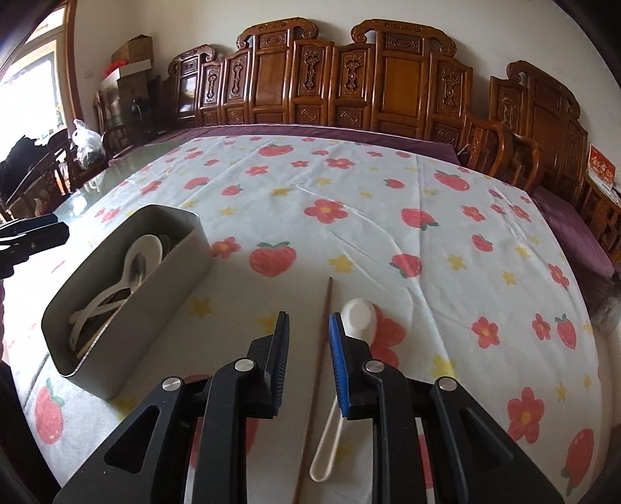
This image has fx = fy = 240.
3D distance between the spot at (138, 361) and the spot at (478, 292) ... 34.1 centimeters.
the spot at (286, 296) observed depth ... 21.6 centimeters.
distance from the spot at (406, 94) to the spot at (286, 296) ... 114.3 centimeters.
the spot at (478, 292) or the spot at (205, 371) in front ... The spot at (205, 371).
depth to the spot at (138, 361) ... 15.9 centimeters.
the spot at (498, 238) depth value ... 27.0 centimeters.
